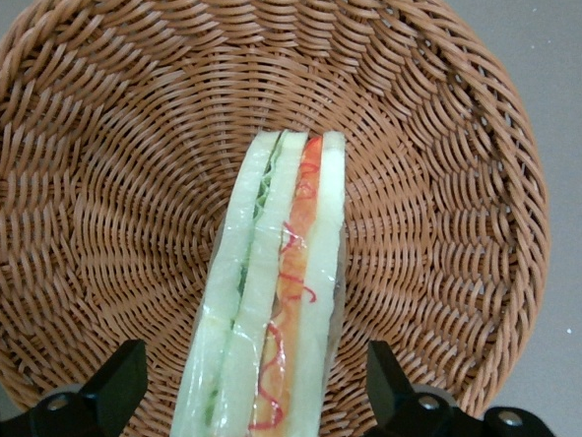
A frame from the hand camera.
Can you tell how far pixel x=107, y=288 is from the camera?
Looks like 232 millimeters.
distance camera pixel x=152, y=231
Looks like 226 millimeters.
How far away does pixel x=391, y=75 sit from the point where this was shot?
Approximately 194 millimeters.
